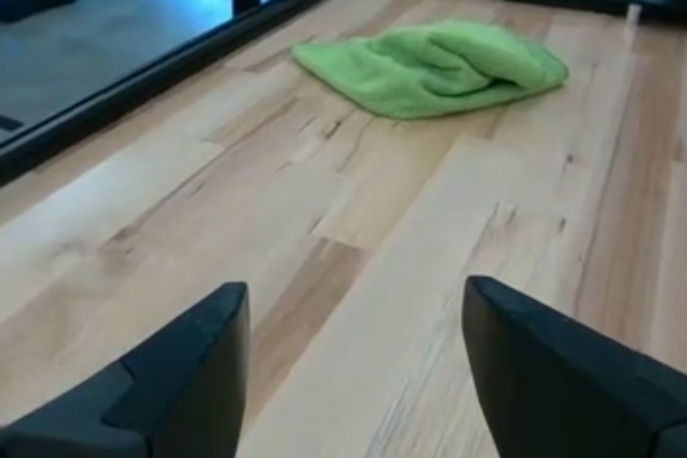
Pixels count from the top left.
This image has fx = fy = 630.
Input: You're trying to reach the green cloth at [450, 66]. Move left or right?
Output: Right
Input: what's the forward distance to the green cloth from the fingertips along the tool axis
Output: 35.2 cm
